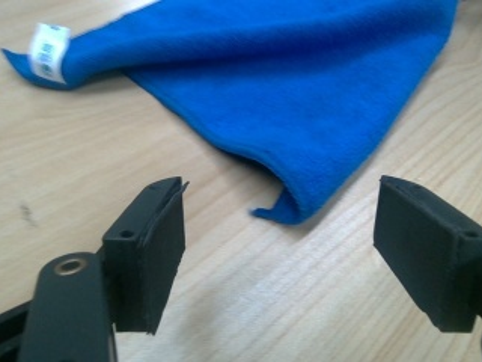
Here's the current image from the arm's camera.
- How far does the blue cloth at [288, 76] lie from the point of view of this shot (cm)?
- About 21.0 cm from the camera.
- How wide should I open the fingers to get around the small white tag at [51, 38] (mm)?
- Roughly 21 mm.
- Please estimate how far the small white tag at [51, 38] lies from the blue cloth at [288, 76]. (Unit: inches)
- approx 5.8 in
